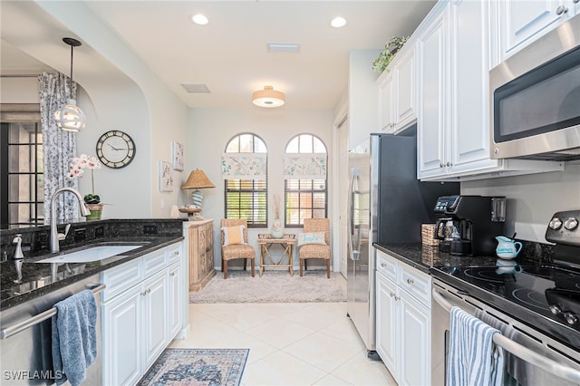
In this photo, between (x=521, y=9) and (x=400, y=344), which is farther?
(x=400, y=344)

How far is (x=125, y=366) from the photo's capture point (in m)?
1.76

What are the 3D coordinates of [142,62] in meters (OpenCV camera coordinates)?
(-1.68, -1.48, 3.51)

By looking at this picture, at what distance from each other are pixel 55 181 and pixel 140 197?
0.93 meters

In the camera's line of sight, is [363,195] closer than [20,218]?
Yes

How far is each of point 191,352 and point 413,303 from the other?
1800 mm

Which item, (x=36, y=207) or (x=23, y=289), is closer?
(x=23, y=289)

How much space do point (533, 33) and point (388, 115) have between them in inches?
61.8

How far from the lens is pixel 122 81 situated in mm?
3301

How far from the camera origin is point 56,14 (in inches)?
85.8

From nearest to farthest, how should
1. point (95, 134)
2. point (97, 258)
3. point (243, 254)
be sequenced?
point (97, 258) < point (95, 134) < point (243, 254)

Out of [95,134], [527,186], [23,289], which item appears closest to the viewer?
[23,289]

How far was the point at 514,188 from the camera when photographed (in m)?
1.86

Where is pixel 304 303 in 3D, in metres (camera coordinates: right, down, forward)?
(0.18, 1.31, 3.66)

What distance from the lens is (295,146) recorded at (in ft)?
18.0

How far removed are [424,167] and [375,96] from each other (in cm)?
136

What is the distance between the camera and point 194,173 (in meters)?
4.93

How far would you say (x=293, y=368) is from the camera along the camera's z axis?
228cm

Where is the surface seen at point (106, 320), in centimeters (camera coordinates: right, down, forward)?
(-95, 66, 159)

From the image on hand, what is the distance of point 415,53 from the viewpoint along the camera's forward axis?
2.27 m

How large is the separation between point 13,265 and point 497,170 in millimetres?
2472

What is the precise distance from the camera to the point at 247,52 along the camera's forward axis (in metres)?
3.25

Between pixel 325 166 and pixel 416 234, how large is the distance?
10.4ft
